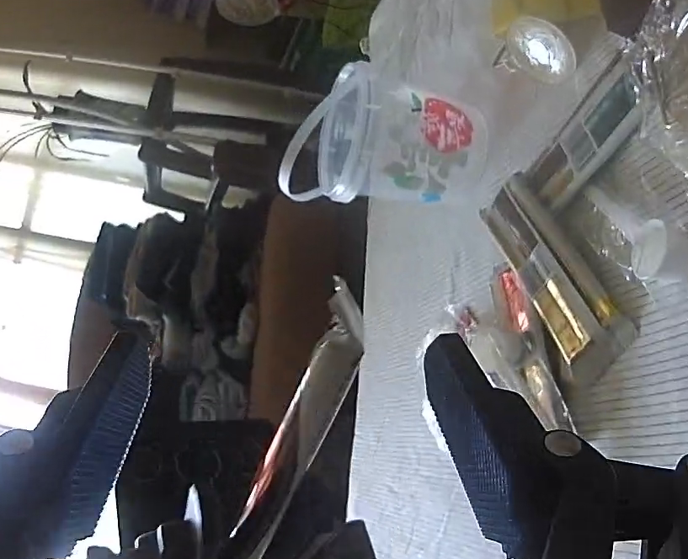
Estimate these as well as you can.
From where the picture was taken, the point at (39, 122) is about 1.38 m away.
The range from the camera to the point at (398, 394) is 0.49 m.
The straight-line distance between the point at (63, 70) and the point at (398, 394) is 1.50 m.
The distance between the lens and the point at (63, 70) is 1.38 m.
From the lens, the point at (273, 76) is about 1.41 m away.
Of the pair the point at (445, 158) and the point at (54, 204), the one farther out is the point at (54, 204).
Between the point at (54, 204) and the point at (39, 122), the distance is 0.31 m.
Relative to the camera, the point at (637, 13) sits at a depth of 0.20 m.
